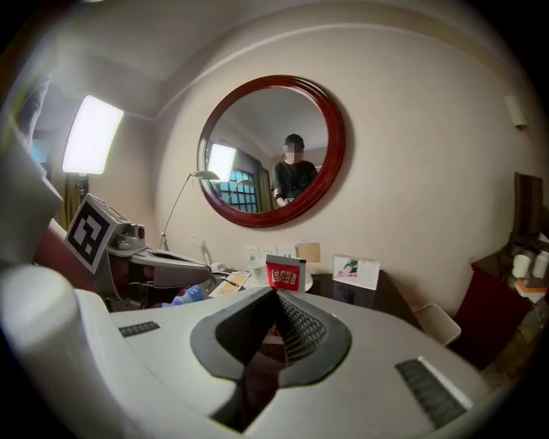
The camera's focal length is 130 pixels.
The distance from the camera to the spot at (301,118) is 18.3 in.
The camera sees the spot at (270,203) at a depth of 22.2 in.
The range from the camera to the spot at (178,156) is 29.2 in.
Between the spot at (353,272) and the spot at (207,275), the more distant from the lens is the spot at (353,272).
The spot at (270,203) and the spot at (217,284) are 18.1 in apart.
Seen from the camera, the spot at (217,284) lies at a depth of 21.9 in.
